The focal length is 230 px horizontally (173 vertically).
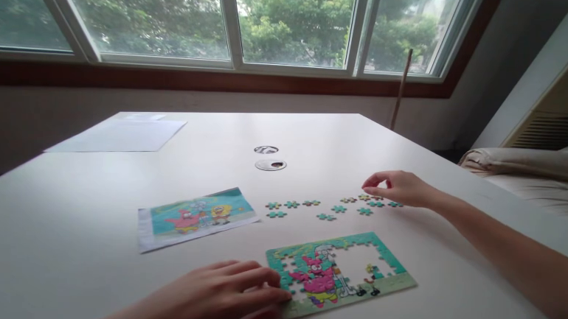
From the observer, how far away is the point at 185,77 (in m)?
1.43

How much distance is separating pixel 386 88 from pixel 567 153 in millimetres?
1254

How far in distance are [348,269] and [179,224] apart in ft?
0.79

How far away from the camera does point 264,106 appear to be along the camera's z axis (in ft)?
5.28

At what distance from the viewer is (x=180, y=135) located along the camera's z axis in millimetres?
1327

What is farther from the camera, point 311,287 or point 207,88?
point 207,88

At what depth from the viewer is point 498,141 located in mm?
1454

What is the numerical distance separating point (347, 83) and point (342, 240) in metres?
1.60

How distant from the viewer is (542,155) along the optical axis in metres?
1.16

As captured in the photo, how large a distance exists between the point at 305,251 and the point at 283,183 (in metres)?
1.03

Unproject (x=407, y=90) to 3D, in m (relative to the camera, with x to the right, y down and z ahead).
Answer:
(0.905, -0.661, 1.683)

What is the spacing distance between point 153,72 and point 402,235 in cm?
155.8

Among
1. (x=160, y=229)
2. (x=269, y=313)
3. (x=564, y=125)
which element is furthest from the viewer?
(x=564, y=125)

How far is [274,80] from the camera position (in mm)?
1495

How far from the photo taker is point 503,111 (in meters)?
1.49

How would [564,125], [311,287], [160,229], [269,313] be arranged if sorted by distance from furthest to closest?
1. [564,125]
2. [160,229]
3. [311,287]
4. [269,313]

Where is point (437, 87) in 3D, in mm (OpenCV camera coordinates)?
(1179, -728, 1747)

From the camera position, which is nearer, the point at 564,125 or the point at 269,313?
the point at 269,313

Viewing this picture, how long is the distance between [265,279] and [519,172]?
1.66 metres

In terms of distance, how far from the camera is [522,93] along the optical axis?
140.1 centimetres

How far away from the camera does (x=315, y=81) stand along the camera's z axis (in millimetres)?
1556

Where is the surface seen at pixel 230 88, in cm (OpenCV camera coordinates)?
(-29.7, -53.4, 151.4)

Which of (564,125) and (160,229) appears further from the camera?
(564,125)
